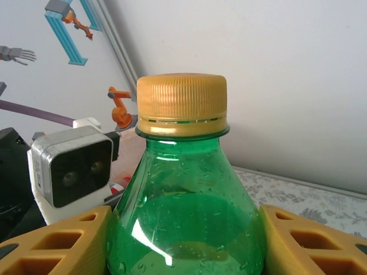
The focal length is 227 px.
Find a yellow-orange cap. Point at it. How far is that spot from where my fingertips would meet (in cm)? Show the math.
Where the fingertips would meet: at (185, 219), depth: about 9.4 cm
Yellow-orange cap: at (182, 103), depth: about 7.1 cm
Ahead = object depth - fingertip depth = 7.1 - 9.4 = -2.3 cm
Right of the fingertips: about -0.1 cm
Down from the fingertips: about -4.5 cm
Straight-line distance = sqrt(ahead^2 + right^2 + down^2) = sqrt((-2.3)^2 + (-0.1)^2 + (-4.5)^2) = 5.1 cm
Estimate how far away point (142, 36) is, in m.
0.754
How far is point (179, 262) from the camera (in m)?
0.065
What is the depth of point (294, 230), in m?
0.071
